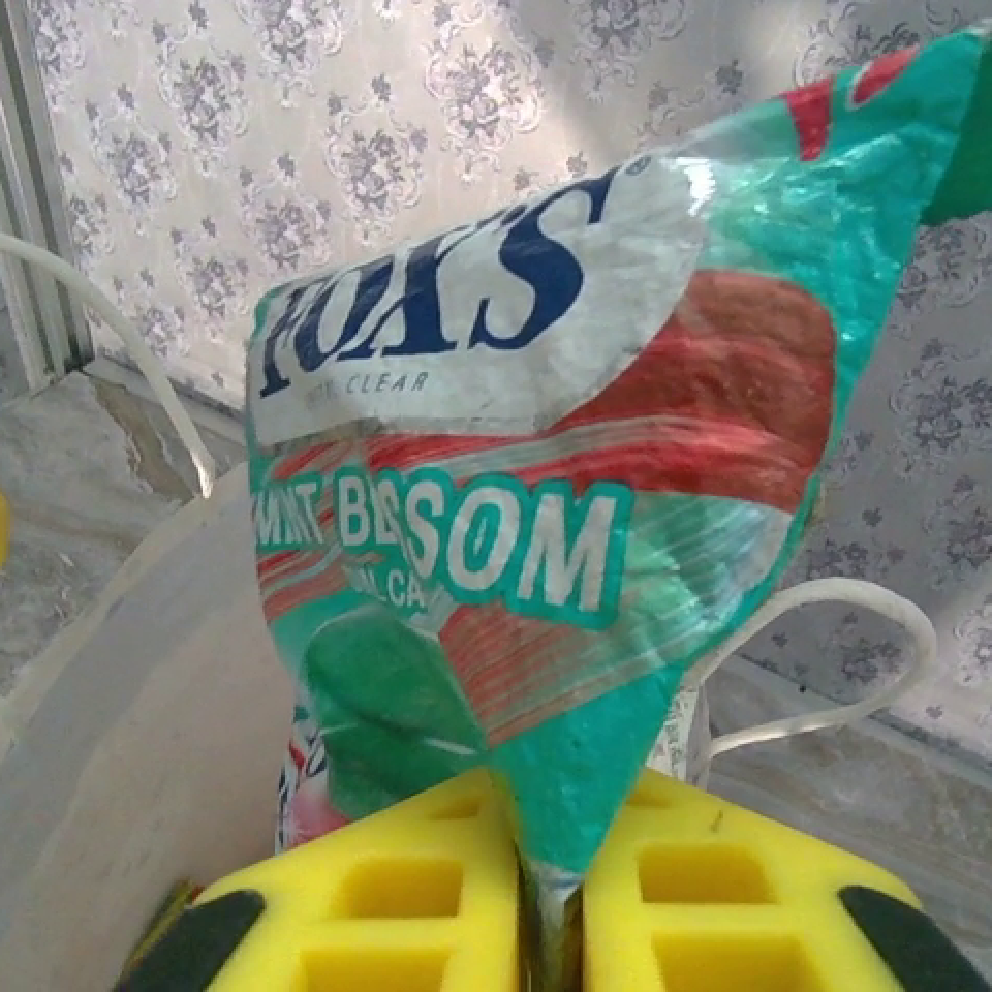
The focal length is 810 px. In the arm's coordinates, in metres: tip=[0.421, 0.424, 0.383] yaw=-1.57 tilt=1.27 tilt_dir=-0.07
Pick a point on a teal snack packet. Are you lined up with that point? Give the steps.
Teal snack packet: at (561, 476)
Going straight down, the gripper lands at: (551, 802)
Gap right in the image ≈ -0.008 m
Gap up in the image ≈ 0.011 m
Image right, in the arm's axes = (cos(yaw), sin(yaw)) = (cos(-1.57), sin(-1.57)) = (0.001, -1.000)
Image up, in the arm's axes = (-sin(yaw), cos(yaw)) = (1.000, 0.001)
Move = gap right × image right + gap up × image up = -0.008 × (0.001, -1.000) + 0.011 × (1.000, 0.001) = (0.011, 0.008) m
Goal = tip + move = (0.421, 0.424) + (0.011, 0.008) = (0.432, 0.432) m
Distance to move = √(0.011² + 0.008²) = 0.014 m
Lined up (within 0.02 m)? 0.014 < 0.02, so yes
